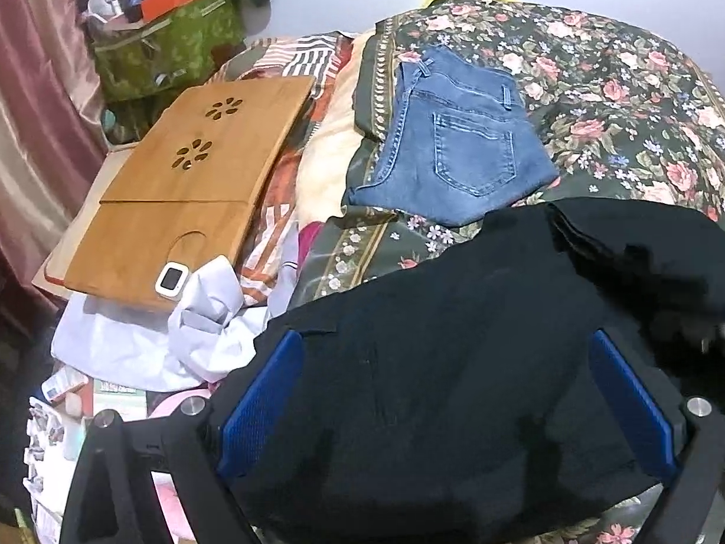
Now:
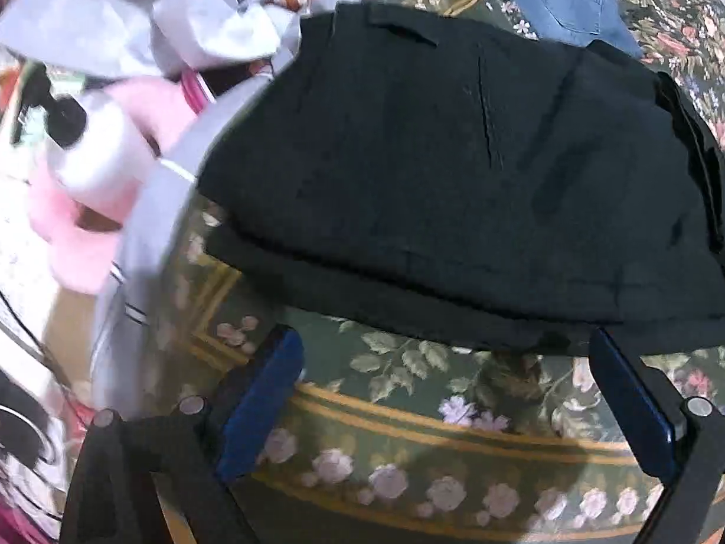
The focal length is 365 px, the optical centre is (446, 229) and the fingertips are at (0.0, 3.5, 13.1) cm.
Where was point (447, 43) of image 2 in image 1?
[342, 323]
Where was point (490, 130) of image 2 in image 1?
[383, 389]
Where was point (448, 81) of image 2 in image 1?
[346, 362]
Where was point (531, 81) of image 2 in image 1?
[415, 317]
